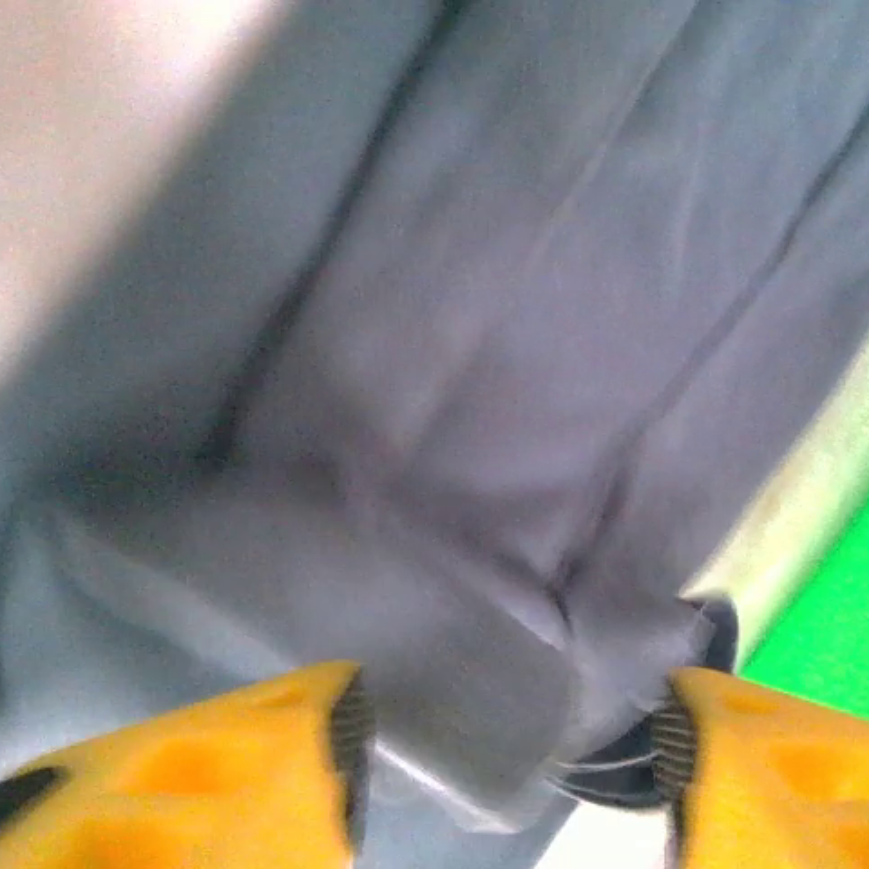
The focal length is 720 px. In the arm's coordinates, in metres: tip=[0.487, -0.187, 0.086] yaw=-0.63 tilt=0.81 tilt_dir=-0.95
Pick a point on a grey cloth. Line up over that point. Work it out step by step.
Grey cloth: at (404, 462)
Spot straight below the gripper: (306, 507)
Gap right in the image ≈ 0.025 m
Gap up in the image ≈ -0.009 m (measured in the arm's xy plane; from this camera angle, the point appears above the landing spot)
Image right, in the arm's axes = (cos(yaw), sin(yaw)) = (cos(-0.63), sin(-0.63)) = (0.808, -0.589)
Image up, in the arm's axes = (-sin(yaw), cos(yaw)) = (0.589, 0.808)
Move = gap right × image right + gap up × image up = 0.025 × (0.808, -0.589) + (-0.009) × (0.589, 0.808) = (0.015, -0.022) m
Goal = tip + move = (0.487, -0.187) + (0.015, -0.022) = (0.502, -0.209) m
Distance to move = √(0.015² + (-0.022)²) = 0.027 m
Lined up before the move (within 0.02 m)? 0.027 ≥ 0.02, so no
